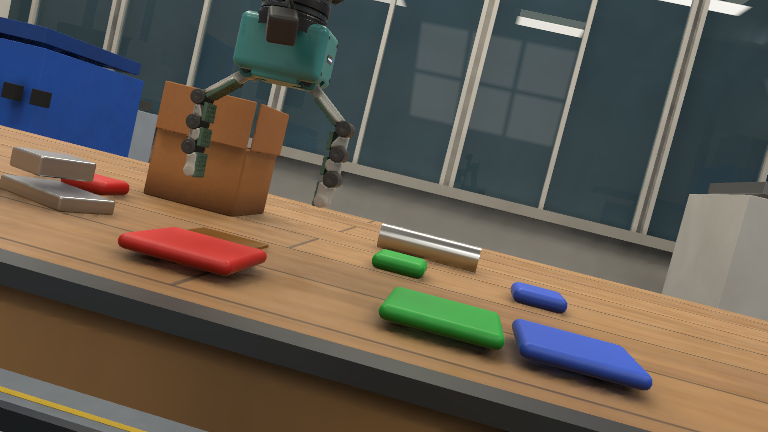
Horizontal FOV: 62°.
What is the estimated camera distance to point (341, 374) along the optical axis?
0.321 metres

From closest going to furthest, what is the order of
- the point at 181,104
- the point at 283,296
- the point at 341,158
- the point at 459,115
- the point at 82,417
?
the point at 283,296
the point at 341,158
the point at 181,104
the point at 82,417
the point at 459,115

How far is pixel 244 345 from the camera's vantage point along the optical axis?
1.074 ft

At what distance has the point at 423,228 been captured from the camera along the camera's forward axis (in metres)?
4.575

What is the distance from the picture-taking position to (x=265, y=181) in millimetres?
940

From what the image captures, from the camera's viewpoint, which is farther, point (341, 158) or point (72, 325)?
point (341, 158)

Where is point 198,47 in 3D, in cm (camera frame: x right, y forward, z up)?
(-135.0, 468.6, 122.6)

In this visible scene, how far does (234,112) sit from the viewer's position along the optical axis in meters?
0.833

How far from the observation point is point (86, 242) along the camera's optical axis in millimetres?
493

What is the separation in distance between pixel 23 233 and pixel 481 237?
4.162 m

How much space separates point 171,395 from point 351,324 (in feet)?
0.440

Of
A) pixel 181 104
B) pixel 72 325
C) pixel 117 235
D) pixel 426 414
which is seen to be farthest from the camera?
pixel 181 104

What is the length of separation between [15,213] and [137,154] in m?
3.912

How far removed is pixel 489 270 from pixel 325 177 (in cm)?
43.5

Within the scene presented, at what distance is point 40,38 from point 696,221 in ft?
9.584

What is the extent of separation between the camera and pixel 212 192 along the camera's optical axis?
0.846 meters

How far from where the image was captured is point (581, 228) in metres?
4.274

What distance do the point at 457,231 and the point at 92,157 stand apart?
350.7 centimetres

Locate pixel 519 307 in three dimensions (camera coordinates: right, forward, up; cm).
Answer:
(14.4, 68.6, -9.7)

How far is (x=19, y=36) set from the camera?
98.44 inches

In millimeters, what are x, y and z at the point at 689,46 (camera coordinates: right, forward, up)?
(2062, 4346, 1144)

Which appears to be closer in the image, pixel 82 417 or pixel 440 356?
pixel 440 356
